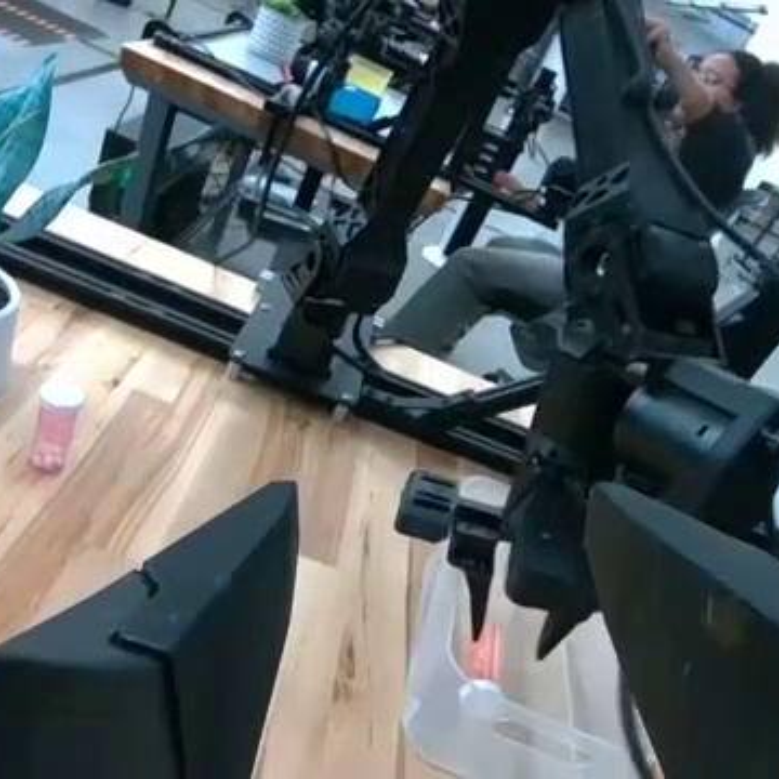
I want to know the distance between the gripper fingertips and the pink bottle.
Answer:
40.8 centimetres
